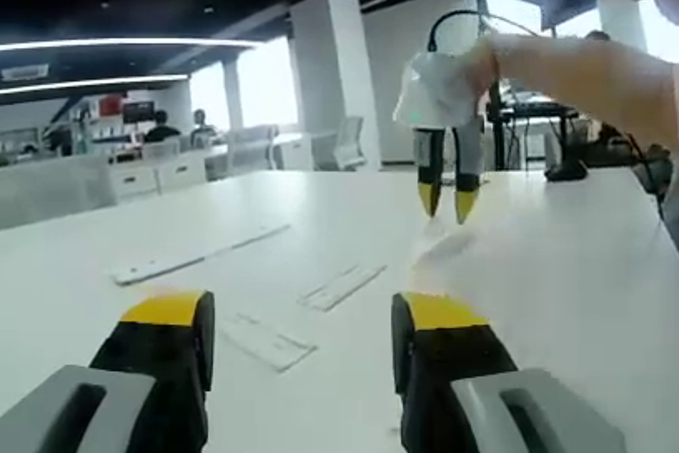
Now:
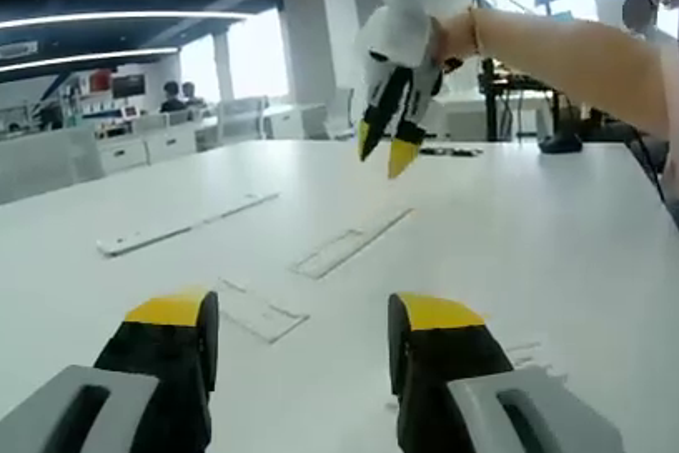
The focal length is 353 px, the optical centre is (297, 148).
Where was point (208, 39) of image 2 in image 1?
[218, 66]
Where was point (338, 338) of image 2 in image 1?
[347, 367]
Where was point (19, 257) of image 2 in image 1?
[31, 281]
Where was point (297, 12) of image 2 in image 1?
[306, 40]
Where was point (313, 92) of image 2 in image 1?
[323, 120]
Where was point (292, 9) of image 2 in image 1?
[301, 37]
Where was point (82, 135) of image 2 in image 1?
[93, 162]
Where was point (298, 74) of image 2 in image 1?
[308, 102]
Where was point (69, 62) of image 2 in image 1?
[79, 86]
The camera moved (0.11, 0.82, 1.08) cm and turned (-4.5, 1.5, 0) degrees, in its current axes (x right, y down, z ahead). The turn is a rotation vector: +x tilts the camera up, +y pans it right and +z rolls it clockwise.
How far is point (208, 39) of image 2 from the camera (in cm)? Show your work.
Match in image 1: (218, 66)
Lens distortion: too large to triangulate
Estimated depth ~ 546.3 cm
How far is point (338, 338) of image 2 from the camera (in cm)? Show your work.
Match in image 1: (347, 367)
Lens distortion: too large to triangulate
Estimated depth ~ 21.9 cm
